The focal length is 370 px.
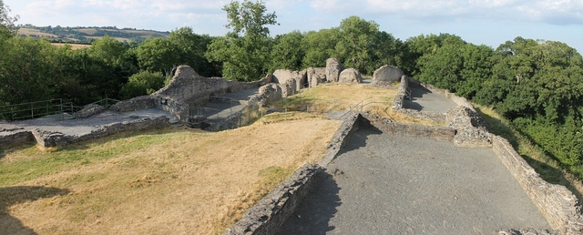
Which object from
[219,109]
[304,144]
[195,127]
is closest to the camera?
[304,144]

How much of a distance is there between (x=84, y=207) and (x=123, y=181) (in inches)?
66.8

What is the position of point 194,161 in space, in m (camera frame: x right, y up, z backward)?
(-3.56, -1.62, -13.40)

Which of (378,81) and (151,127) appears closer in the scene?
(151,127)

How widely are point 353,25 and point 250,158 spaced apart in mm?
43851

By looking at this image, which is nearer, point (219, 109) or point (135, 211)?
point (135, 211)

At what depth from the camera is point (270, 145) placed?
49.6 feet

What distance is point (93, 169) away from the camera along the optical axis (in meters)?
12.4

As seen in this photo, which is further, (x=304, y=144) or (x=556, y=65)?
(x=556, y=65)

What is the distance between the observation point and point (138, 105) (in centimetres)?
2275

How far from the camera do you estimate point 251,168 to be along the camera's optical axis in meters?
12.5

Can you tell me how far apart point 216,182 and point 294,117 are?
9.80m

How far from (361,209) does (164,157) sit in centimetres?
796

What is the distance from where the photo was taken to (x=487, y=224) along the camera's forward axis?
877cm

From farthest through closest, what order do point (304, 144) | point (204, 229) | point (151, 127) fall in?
point (151, 127) > point (304, 144) > point (204, 229)

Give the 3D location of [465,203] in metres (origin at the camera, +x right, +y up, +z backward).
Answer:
(4.68, -2.31, -9.81)

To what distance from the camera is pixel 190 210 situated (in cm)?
933

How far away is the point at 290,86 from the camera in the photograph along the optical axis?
3316 centimetres

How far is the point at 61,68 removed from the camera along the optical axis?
95.1 ft

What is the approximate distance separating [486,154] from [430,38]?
4649 cm

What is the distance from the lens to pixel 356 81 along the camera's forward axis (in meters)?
37.8

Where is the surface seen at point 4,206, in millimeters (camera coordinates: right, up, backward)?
(-7660, -2367, -9742)

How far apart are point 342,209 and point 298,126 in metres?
9.13
